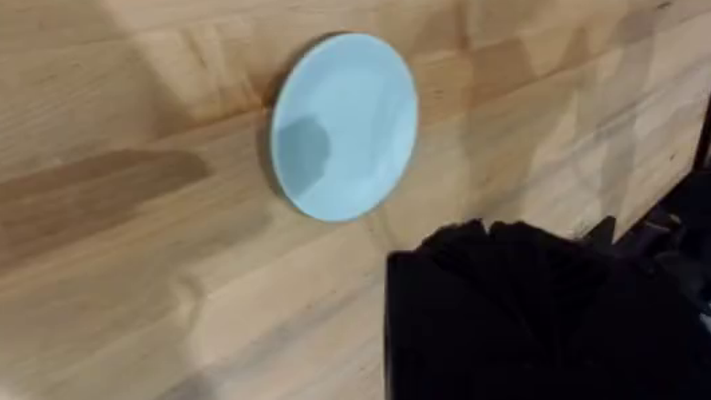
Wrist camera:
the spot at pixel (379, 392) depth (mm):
418
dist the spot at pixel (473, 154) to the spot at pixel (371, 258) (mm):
129
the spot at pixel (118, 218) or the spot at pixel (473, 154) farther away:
spot at pixel (473, 154)
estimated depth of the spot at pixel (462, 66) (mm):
362
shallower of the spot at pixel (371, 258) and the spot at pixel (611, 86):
spot at pixel (371, 258)
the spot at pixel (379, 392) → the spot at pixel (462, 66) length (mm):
277
